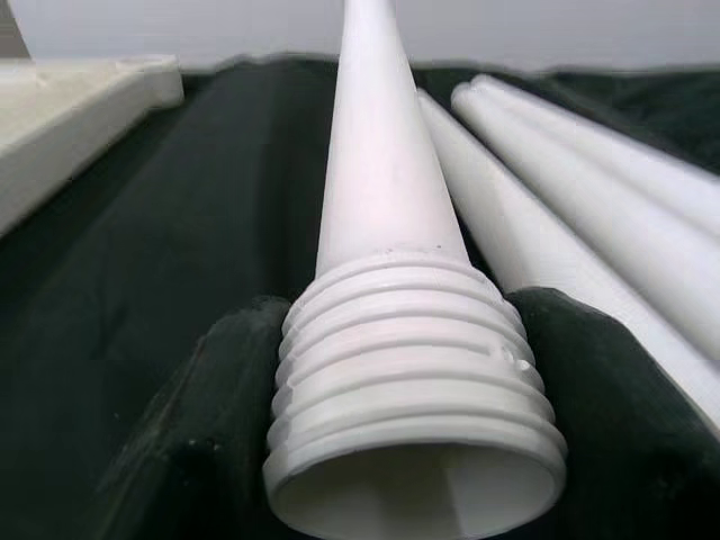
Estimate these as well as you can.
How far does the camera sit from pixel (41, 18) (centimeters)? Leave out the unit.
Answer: 50.5
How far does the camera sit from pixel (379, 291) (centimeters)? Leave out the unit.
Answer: 6.9
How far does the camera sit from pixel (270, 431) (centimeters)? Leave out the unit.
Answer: 6.4
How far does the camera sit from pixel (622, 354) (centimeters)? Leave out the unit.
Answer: 6.2
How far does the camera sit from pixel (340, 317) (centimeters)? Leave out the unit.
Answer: 6.7
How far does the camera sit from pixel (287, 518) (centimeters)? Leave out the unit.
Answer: 6.7
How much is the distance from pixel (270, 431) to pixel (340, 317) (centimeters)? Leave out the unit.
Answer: 1.9
